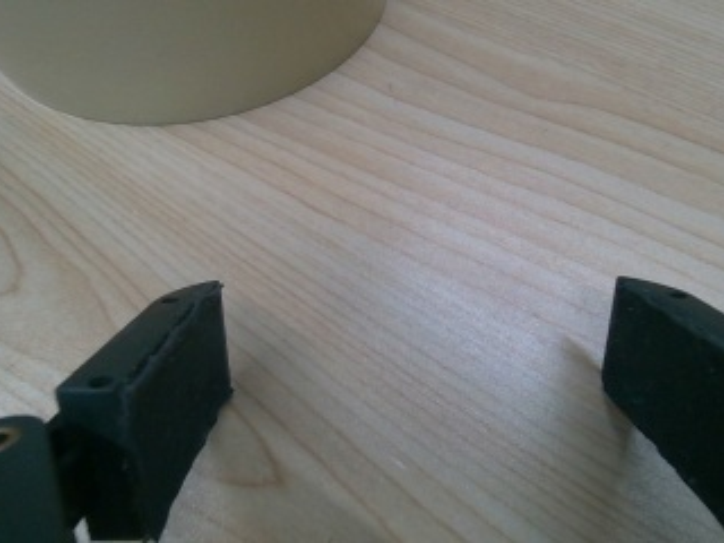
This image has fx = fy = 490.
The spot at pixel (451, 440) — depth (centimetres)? 9.6 cm.
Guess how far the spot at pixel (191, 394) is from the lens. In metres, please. 0.074 m.
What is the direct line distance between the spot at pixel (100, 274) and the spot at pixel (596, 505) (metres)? 0.116 m.
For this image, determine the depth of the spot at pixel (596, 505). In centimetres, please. 8.9 cm.
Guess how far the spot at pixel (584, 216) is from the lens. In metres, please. 0.121 m.
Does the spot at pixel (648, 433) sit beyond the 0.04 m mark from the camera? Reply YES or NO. YES.
